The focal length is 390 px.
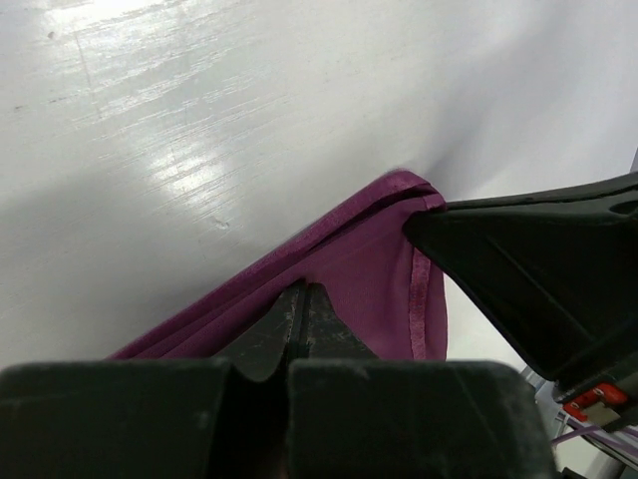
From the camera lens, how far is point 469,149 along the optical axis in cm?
19.2

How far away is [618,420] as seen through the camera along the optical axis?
121mm

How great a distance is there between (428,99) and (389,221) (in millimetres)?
52

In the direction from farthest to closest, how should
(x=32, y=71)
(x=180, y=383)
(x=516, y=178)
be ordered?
1. (x=516, y=178)
2. (x=32, y=71)
3. (x=180, y=383)

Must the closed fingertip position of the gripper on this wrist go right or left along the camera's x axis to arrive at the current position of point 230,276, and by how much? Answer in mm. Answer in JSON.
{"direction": "left", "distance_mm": 24}

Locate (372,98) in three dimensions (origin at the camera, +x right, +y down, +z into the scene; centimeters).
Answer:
(1.8, -5.2, 13.8)

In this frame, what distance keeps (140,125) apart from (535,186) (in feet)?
0.83

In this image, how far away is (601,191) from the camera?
130mm

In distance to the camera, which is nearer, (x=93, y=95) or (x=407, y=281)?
(x=93, y=95)

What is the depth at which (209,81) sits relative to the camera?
10.1 centimetres

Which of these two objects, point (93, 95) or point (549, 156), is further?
point (549, 156)

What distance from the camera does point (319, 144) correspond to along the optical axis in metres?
0.13

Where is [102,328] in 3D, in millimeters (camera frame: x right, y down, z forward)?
(-61, 23, 108)

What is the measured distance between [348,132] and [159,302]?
0.275 feet

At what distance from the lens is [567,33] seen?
8.29 inches

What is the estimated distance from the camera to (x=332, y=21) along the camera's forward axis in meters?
0.12

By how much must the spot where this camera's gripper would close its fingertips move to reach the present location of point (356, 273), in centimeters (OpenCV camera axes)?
(2.1, -0.4, 1.7)

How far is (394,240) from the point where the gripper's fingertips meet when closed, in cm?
4.8

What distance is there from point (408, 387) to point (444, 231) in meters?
0.14

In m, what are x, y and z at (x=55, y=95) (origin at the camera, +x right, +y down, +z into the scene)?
(-0.056, -0.032, 0.082)

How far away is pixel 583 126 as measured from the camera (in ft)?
0.91

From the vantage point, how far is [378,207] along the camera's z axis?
15.8 cm

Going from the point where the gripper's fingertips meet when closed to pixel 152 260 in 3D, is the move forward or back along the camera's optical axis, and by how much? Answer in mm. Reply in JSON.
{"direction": "back", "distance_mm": 40}

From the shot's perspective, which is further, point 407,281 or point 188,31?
point 407,281

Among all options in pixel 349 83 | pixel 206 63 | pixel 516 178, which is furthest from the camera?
pixel 516 178

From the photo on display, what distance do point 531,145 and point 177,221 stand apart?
0.22m

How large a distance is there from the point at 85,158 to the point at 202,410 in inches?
3.03
